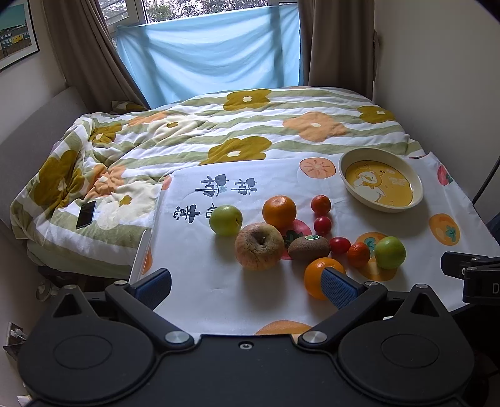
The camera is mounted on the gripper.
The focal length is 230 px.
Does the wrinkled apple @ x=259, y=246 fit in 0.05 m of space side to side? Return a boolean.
false
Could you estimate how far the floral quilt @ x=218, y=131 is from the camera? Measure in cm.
around 103.4 cm
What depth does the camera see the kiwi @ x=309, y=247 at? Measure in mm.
around 333 mm
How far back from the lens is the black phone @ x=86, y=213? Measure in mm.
around 761 mm
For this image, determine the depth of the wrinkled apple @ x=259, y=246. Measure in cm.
around 32.1 cm
